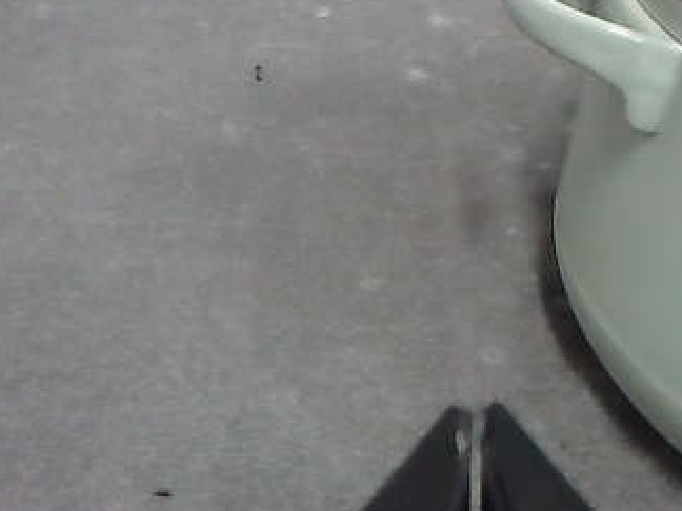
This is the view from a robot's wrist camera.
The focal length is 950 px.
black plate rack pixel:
no black plate rack visible
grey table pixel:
(104,226)
